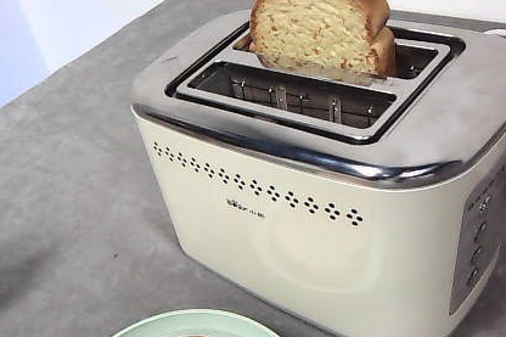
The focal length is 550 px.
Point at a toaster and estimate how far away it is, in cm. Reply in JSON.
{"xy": [346, 195], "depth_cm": 30.3}
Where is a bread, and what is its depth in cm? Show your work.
Pixel: (321, 21)
Opposite edges: (250, 17), (384, 26)
Apparent size = sqrt((384 - 250)^2 + (26 - 17)^2) = 134 px
Real size ≈ 9.5 cm
Depth = focal length * real size / apparent size = 550 * 9.5 / 134 = 39.0 cm
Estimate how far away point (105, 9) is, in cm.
120.4
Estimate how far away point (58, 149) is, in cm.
72.4
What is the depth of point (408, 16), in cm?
75.4
